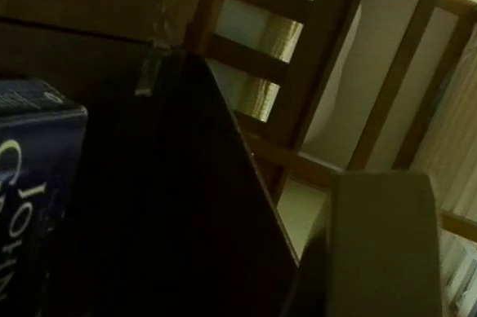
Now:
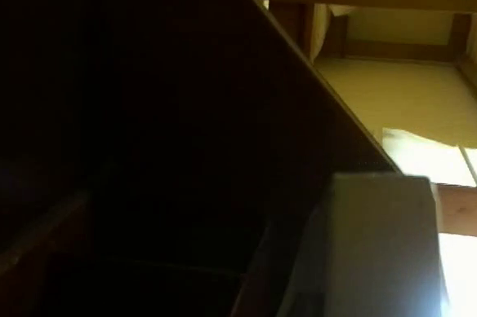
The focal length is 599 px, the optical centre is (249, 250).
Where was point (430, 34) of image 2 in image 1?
hidden
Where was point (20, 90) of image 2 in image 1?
[82, 239]
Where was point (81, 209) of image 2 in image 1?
out of view
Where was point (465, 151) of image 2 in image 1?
hidden
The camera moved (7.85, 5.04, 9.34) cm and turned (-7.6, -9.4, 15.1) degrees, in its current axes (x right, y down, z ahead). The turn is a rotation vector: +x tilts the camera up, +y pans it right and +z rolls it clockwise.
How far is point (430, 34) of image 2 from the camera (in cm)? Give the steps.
In image 1: hidden, so can't triangulate
Estimated depth ≈ 274.1 cm
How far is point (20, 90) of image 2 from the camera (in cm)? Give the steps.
In image 1: (82, 239)
Lens distortion: small
Without the rotation = (82, 239) rotated by (7.6, 9.4, -15.1) degrees = (175, 192)
Parallax in x = 175 - 20 = 155 px
Pixels from centre = 175 - 249 = -74 px
Depth = (focal length · move right - pixels from centre · move ahead) / parallax = (599 · 7.85 - (-74) · 9.34) / 155 = (4702.15 - (-691.16)) / 155 = 5393.31 / 155 = 34.8 cm
